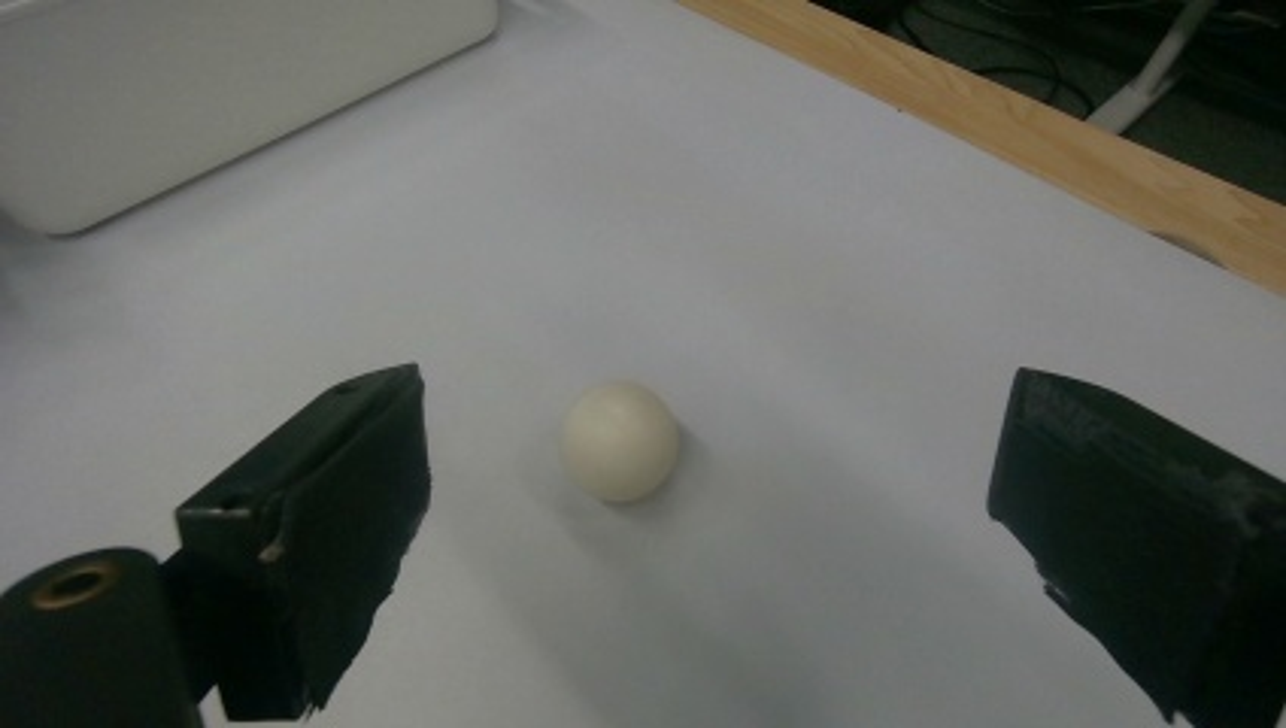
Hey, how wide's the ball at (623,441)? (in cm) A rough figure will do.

4

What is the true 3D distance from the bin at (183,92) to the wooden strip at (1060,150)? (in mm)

448

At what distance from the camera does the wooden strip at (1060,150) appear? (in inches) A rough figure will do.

15

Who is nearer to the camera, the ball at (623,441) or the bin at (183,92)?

ball

